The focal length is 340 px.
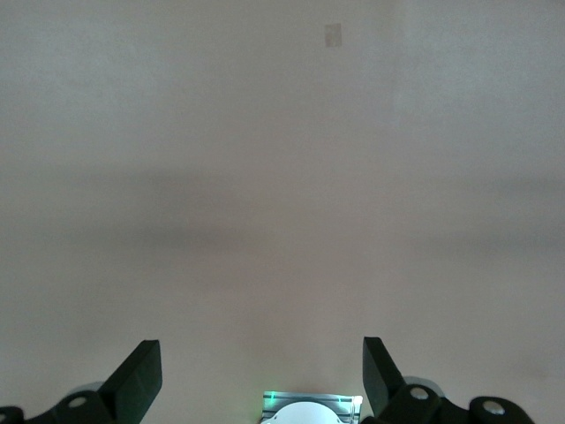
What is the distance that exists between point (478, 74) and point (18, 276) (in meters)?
0.835

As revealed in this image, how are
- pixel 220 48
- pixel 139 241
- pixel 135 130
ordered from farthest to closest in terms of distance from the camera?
pixel 139 241 → pixel 135 130 → pixel 220 48

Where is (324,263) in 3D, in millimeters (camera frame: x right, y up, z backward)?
(67, -81, -584)

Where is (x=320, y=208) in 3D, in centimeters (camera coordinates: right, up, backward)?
(5.6, 1.3, -55.6)

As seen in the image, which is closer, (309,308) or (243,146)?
(243,146)

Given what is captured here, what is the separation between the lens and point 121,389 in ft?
0.379

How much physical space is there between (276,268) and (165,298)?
0.211 meters

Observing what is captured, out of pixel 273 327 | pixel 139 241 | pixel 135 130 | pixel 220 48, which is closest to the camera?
pixel 220 48

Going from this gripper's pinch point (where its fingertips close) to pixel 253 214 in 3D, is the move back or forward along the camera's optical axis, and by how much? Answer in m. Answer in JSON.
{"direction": "forward", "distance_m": 0.399}

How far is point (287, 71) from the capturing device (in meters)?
0.498

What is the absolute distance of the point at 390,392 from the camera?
0.368ft

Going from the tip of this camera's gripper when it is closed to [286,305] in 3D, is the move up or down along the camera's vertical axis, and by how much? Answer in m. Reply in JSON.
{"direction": "down", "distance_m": 0.097}

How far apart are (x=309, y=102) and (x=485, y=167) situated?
29.1 centimetres

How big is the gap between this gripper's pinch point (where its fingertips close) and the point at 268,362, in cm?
52.9

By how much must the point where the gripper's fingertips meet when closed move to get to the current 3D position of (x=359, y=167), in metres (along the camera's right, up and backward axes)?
(0.127, 0.138, -0.371)

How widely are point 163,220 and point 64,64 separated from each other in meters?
0.275

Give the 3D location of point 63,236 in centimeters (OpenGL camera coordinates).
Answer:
(-38.5, -3.5, -58.8)

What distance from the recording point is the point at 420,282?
0.587 meters

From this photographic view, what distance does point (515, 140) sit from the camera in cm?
51.6

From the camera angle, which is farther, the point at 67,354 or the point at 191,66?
the point at 67,354

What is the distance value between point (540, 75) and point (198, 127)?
1.666 ft

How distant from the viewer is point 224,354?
64.5 cm

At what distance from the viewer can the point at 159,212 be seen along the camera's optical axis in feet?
1.866

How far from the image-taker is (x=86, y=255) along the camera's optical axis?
0.597 metres

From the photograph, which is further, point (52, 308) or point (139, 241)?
point (52, 308)

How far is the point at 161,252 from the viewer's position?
1.934 feet

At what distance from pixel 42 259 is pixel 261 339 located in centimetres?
41.7
